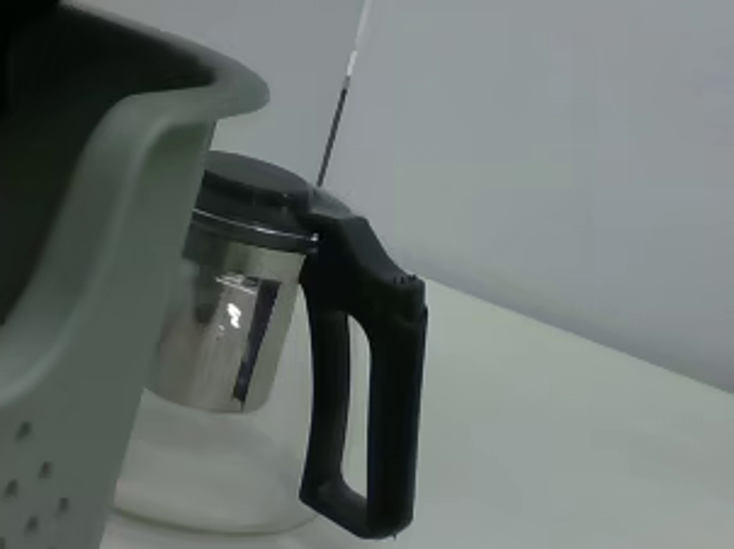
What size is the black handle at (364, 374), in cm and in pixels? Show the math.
Physical size ≈ 10.8 cm
Opposite edges: (364, 222), (364, 538)
Apparent size = 538 - 222 = 316 px
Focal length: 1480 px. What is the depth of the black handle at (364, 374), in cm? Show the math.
Distance = focal length × physical size / apparent size = 1480 × 10.8 / 316 = 50.6 cm
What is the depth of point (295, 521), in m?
0.535
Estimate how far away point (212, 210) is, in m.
0.482
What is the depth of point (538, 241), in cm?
90.9
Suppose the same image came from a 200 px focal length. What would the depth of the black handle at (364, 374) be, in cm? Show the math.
Distance = focal length × physical size / apparent size = 200 × 10.8 / 316 = 6.8 cm
